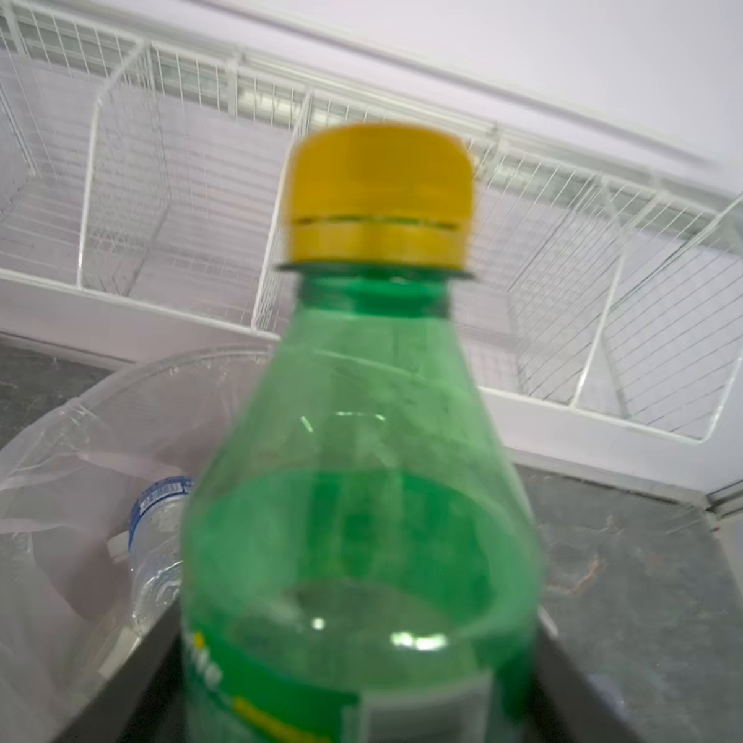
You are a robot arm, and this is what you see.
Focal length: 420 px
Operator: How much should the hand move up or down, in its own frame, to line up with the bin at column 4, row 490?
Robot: You'd move 2.4 inches down.
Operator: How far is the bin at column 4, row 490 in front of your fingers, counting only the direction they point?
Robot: Roughly 4.1 inches.
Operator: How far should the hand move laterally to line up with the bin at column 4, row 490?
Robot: I'd say 6.5 inches left.
